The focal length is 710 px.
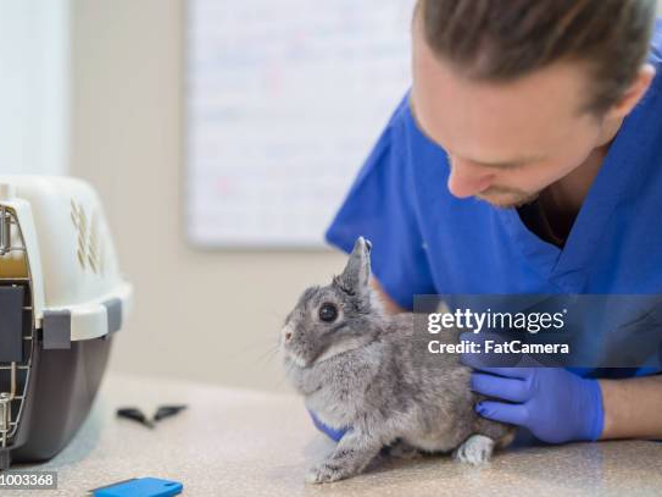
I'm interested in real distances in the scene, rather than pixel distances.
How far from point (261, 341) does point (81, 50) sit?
1.22m

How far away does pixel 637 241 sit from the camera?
0.98m

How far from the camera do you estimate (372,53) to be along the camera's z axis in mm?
2150

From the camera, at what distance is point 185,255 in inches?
94.2

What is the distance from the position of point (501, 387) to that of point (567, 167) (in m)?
0.30

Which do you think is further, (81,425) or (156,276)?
(156,276)

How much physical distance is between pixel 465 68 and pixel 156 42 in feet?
6.26

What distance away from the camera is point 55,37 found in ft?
8.23

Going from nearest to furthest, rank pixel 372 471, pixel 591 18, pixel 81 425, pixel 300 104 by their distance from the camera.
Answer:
pixel 591 18 → pixel 372 471 → pixel 81 425 → pixel 300 104

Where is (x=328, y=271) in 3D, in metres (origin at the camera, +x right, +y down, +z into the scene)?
(-0.01, 0.07, 2.16)

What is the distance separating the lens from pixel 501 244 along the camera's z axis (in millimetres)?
1070

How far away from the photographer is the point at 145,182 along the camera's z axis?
2.43 m

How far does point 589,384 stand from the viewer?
1.01m

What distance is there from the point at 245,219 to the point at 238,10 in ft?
2.22

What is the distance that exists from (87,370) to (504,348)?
23.3 inches

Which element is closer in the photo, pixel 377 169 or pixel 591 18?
pixel 591 18

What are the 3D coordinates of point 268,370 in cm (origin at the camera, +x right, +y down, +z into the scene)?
(-19, 38, 220)

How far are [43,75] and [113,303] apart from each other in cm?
171

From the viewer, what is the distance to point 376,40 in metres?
2.14

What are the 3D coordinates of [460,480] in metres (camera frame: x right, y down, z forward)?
(0.16, 0.28, 0.86)

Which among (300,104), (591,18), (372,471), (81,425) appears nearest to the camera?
(591,18)

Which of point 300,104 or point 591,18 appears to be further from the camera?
point 300,104

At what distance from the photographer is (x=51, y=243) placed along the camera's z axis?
92 cm
